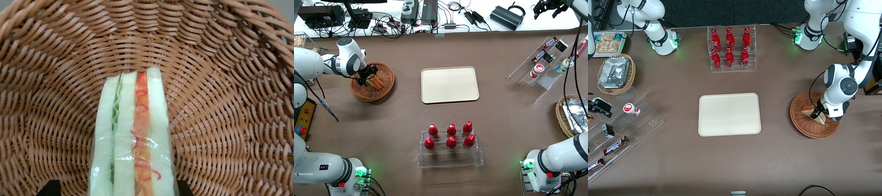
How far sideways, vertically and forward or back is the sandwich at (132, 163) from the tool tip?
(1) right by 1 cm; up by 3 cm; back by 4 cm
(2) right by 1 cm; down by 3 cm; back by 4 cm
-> 1
